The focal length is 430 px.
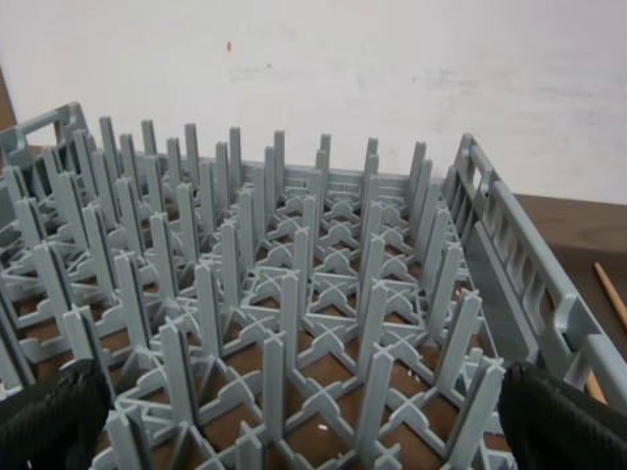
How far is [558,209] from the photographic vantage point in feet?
1.849

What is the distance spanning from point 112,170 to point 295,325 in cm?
33.2

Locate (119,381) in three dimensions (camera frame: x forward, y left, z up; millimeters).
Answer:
(270, 126, -96)

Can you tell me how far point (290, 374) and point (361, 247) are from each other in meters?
0.167

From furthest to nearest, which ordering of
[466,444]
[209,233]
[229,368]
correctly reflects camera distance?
[209,233], [229,368], [466,444]

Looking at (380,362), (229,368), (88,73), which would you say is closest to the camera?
(380,362)

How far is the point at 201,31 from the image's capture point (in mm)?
546

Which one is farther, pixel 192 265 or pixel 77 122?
pixel 77 122

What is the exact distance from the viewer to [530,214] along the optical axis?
54.4cm

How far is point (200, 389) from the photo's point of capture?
26.3 cm

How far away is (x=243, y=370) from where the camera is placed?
0.299 m

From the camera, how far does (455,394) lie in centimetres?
27.9

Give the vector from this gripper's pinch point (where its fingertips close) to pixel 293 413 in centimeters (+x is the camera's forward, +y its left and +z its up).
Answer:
(17.4, 0.9, -8.0)

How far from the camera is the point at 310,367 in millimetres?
306

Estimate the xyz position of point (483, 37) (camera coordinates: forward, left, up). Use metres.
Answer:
(0.511, -0.203, 0.236)

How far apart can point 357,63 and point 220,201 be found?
0.821 feet

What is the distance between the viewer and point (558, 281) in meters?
0.253

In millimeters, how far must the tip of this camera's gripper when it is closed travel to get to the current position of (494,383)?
146

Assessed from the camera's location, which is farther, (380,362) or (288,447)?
(288,447)

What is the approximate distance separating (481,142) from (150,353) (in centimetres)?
48.3

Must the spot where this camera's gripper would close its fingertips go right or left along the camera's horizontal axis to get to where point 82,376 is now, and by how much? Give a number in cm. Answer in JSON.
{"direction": "left", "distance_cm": 4.6}

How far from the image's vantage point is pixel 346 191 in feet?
1.792

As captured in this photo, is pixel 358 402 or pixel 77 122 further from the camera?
pixel 77 122

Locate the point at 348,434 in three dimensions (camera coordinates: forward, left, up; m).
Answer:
(0.253, -0.020, -0.119)

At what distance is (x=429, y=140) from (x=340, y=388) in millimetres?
401

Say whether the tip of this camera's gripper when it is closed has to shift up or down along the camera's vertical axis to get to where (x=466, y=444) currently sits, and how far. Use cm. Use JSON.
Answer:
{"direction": "down", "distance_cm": 7.9}

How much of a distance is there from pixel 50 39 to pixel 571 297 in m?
0.685
